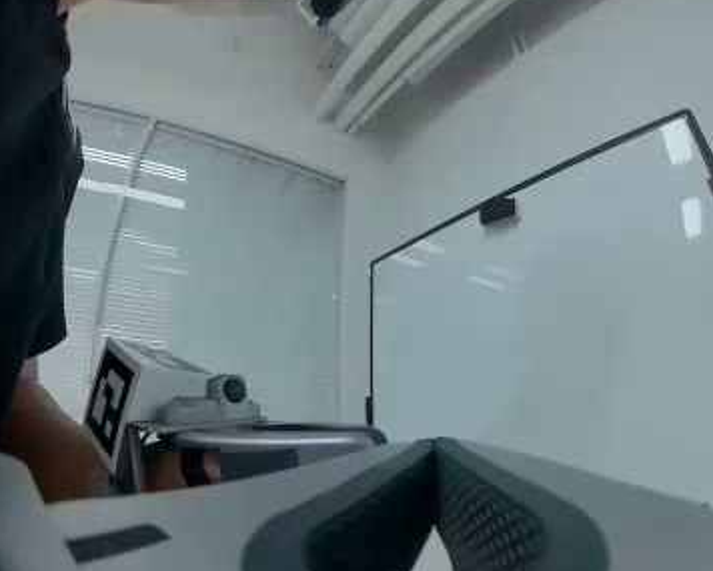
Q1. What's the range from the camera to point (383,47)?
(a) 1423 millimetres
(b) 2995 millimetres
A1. (a) 1423 millimetres

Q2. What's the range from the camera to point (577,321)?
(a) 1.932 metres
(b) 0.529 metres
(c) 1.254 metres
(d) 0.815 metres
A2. (b) 0.529 metres

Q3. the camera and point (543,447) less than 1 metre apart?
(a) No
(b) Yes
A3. (b) Yes

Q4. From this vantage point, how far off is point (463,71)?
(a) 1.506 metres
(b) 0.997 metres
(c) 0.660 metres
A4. (a) 1.506 metres

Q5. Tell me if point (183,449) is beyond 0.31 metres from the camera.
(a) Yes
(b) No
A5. (b) No

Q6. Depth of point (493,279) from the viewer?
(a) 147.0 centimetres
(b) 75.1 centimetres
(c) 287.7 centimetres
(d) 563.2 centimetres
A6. (b) 75.1 centimetres

